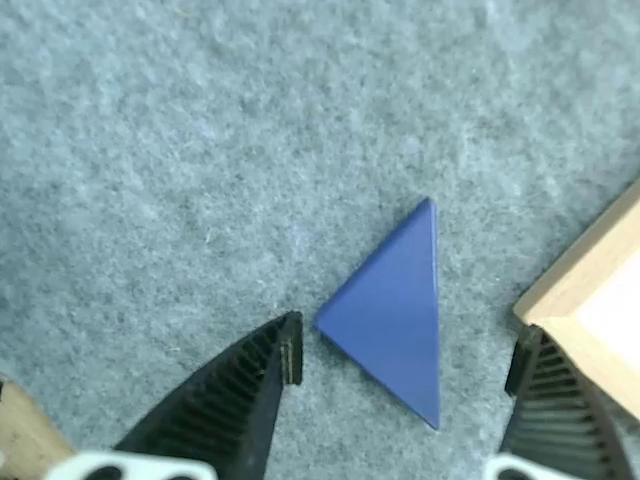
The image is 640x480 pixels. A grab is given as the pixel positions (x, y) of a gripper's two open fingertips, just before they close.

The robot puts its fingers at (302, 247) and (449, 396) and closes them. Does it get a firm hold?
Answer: No

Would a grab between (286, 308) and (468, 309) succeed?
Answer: Yes

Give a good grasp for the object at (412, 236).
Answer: [[279, 313], [475, 310]]

